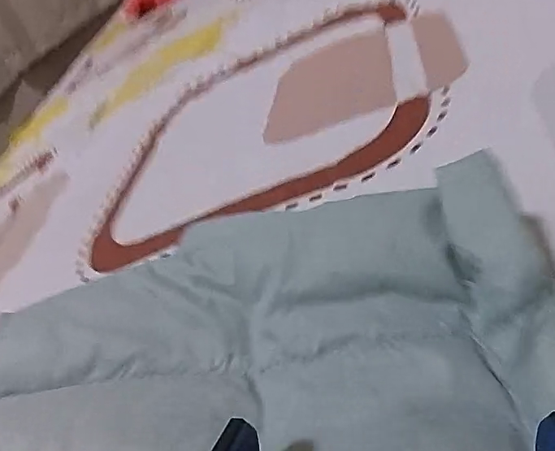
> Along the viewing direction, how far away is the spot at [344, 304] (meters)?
Close to 0.163 m.
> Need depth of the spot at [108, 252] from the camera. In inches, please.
Depth: 12.4 in.
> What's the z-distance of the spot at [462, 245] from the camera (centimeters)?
Approximately 14.5 cm.
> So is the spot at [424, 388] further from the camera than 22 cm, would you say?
no
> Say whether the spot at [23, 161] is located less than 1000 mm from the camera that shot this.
yes
